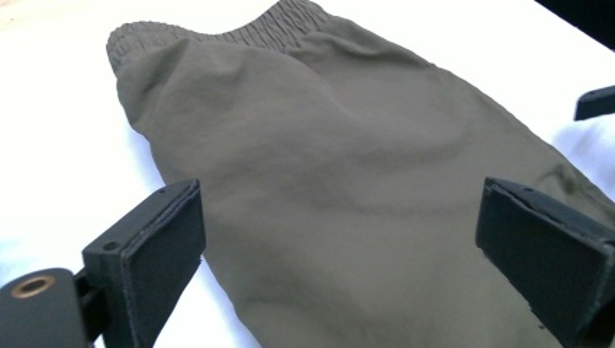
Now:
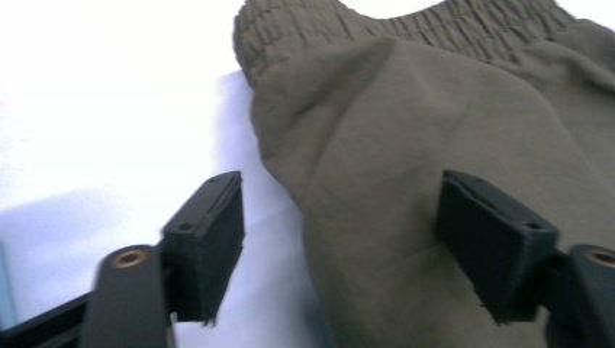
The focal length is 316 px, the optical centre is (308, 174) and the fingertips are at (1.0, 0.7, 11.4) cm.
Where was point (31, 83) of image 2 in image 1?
out of view
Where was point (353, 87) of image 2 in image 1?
[171, 69]
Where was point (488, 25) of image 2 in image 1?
[283, 27]
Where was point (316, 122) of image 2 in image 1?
[156, 93]
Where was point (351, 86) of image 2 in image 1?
[170, 69]
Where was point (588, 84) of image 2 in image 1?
[346, 53]
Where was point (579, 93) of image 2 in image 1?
[344, 60]
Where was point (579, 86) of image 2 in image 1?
[342, 55]
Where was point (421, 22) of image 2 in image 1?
[243, 32]
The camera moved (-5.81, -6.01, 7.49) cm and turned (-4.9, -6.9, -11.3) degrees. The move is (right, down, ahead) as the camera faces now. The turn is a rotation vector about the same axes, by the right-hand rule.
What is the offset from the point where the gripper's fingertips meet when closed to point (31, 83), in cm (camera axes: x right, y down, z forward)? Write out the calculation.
In image 1: out of view, so can't triangulate
Depth ≈ 15.5 cm
Right of the camera = (x − centre x) × depth / focal length = (31 − 308) × 15.5 / 316 = -13.6 cm
Down from the camera = (y − centre y) × depth / focal length = (83 − 174) × 15.5 / 316 = -4.5 cm
Offset = (right, down, depth) − fingertips = (-13.6, -4.5, 15.5) − (1.0, 0.7, 11.4) = (-14.6, -5.2, 4.1) cm
If I closed now, would that point be between the fingertips? no
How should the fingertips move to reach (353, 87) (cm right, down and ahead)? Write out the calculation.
In image 1: (171, 69)
Lens distortion: small
Corrected for the turn = (171, 69) rotated by (4.9, 6.9, 11.3) degrees = (235, 22)
Shift in x = 235 − 353 = -118 px
Pixels from centre = 235 − 308 = -73 px
Depth = (focal length × move right − pixels from centre × move ahead) / shift = (316 × (-5.81) − (-73) × 7.49) / (-118) = (-1835.96 − (-546.77)) / (-118) = -1289.19 / (-118) = 10.9 cm
Right of the camera = (x − centre x) × depth / focal length = (353 − 308) × 10.9 / 316 = 1.6 cm
Down from the camera = (y − centre y) × depth / focal length = (87 − 174) × 10.9 / 316 = -3.0 cm
Offset = (right, down, depth) − fingertips = (1.6, -3.0, 10.9) − (1.0, 0.7, 11.4) = (0.6, -3.7, -0.5) cm
If I closed now, would that point be between the fingertips? no
